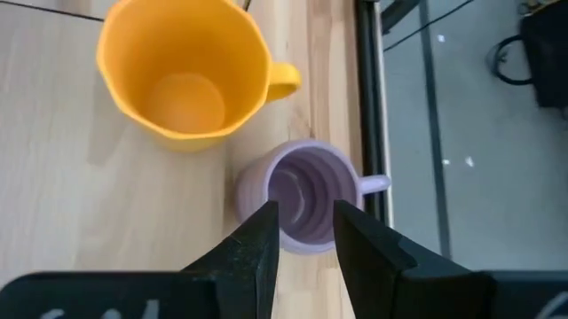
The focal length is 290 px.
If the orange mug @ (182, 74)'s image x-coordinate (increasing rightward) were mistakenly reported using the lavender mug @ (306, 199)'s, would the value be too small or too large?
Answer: too large
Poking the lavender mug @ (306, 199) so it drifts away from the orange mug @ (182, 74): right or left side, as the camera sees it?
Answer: left
